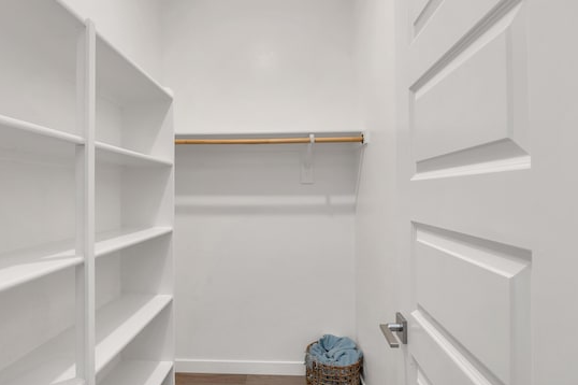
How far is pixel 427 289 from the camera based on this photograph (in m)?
0.79

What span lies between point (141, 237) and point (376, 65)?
4.51ft

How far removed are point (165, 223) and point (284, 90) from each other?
1.24 metres

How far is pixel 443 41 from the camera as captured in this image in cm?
67

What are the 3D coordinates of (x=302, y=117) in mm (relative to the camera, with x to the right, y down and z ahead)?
(89, -511, 2521)

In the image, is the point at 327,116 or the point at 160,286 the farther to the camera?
the point at 327,116

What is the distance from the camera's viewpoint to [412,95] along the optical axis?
2.82ft

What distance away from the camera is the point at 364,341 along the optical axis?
2199 millimetres

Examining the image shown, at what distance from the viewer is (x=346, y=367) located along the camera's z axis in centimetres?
206

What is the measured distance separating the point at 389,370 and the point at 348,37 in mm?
2033

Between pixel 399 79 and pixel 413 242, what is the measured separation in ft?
1.37

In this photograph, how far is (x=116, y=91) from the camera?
5.55 feet

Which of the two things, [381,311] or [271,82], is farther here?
[271,82]

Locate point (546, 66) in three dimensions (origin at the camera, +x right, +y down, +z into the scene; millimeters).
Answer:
(282, -139, 417)

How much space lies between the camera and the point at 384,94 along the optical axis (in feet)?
5.66

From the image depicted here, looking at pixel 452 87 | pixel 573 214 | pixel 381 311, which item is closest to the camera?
pixel 573 214

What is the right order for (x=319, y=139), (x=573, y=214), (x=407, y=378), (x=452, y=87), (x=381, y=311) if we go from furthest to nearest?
(x=319, y=139), (x=381, y=311), (x=407, y=378), (x=452, y=87), (x=573, y=214)

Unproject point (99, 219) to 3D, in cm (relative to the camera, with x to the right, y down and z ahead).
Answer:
(-89, 13, 169)

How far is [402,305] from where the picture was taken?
3.13 ft

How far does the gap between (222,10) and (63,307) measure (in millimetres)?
2088

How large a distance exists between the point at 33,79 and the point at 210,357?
199 centimetres

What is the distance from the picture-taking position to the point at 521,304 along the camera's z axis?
0.48 m
